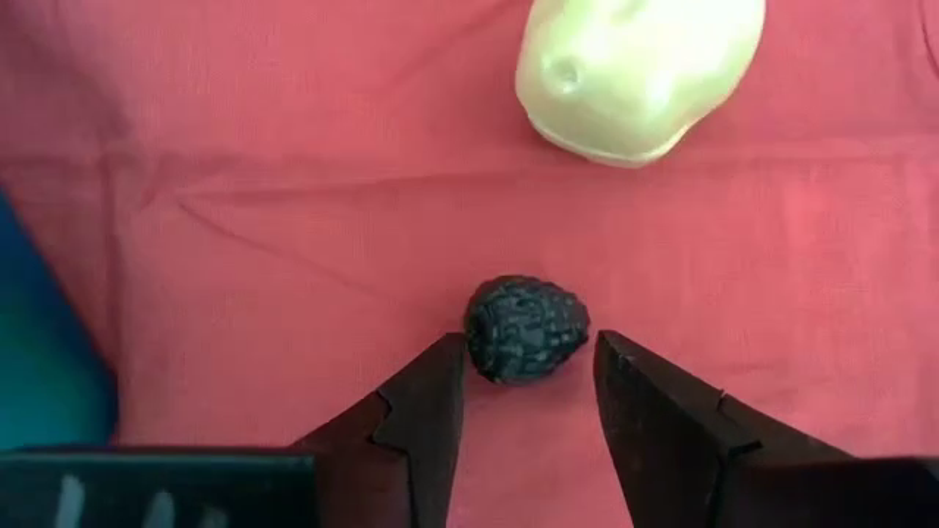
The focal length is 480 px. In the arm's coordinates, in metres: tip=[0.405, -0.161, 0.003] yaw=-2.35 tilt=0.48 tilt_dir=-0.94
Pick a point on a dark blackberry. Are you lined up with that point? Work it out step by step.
Dark blackberry: pixel (525, 321)
Going straight down, the gripper lands at: (517, 352)
Error right in the image ~ 0.000 m
Error up in the image ~ 0.007 m
Image right, in the arm's axes = (cos(yaw), sin(yaw)) = (cos(-2.35), sin(-2.35)) = (-0.703, -0.711)
Image up, in the arm's axes = (-sin(yaw), cos(yaw)) = (0.711, -0.703)
Move = error right * image right + error up * image up = 0.000 * (-0.703, -0.711) + 0.007 * (0.711, -0.703) = (0.005, -0.005) m
Target = tip + move = (0.405, -0.161) + (0.005, -0.005) = (0.410, -0.166) m
Distance to move = sqrt(0.005**2 + (-0.005)**2) = 0.007 m
Lined up (within 0.02 m)? 0.007 < 0.02, so yes
